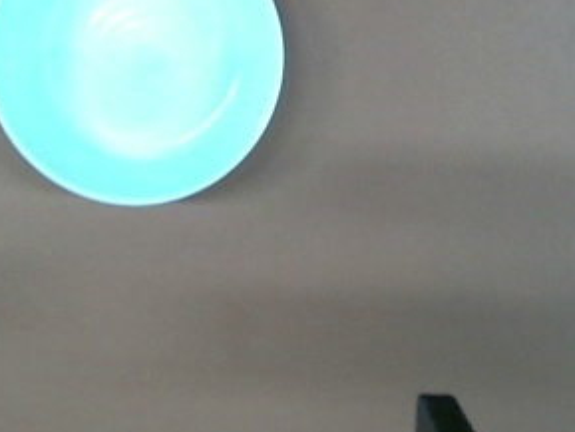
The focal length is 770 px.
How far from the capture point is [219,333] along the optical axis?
0.370m

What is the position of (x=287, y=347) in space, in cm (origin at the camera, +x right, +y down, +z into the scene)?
(-0.1, 6.1, 37.5)

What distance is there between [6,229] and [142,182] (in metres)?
0.077

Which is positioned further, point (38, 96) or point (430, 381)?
point (430, 381)

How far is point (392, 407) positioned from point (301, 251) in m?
0.089

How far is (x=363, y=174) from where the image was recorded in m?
0.360

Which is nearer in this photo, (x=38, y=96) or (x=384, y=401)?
(x=38, y=96)

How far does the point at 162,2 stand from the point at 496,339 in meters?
0.223

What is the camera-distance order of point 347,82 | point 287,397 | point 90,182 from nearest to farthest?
point 90,182 < point 347,82 < point 287,397

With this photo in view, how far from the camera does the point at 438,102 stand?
0.356m

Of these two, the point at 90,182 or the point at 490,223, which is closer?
the point at 90,182

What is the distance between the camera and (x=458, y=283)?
375 millimetres

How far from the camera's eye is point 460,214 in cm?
36.8

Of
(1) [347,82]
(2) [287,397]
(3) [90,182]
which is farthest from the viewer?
(2) [287,397]

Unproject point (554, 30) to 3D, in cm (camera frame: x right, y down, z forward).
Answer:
(12.3, -8.6, 35.4)

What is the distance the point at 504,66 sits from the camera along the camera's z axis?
355 mm

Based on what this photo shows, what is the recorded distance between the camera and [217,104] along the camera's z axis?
336 mm

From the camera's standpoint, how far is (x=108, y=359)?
36.9 cm

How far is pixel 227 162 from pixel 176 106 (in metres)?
0.045

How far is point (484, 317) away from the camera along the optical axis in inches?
14.95

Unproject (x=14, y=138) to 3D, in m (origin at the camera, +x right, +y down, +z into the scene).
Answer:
(-0.110, -0.031, 0.302)

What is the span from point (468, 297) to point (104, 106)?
0.192 metres

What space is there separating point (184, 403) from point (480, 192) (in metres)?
0.172
